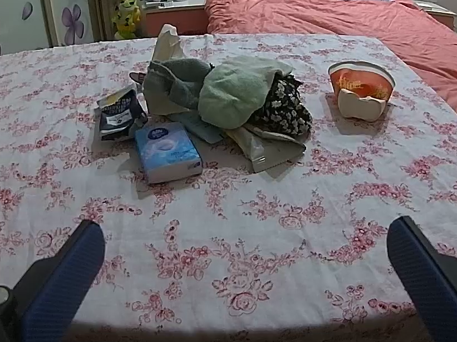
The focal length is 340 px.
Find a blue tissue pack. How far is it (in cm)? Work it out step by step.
Location: (167, 152)
Edge pixels: (139, 157), (193, 145)
Size in the image = √((193 − 139)² + (157 − 145)²) = 55 px
Real size ≈ 5.4 cm
Depth = focal length × real size / size in the image = 340 × 5.4 / 55 = 33.4 cm
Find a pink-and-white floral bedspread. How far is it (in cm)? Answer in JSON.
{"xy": [241, 290], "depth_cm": 22.2}
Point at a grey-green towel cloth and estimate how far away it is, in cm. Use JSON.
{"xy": [235, 89], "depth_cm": 34.9}
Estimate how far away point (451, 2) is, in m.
2.659
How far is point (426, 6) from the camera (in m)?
2.301
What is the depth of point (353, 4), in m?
2.114
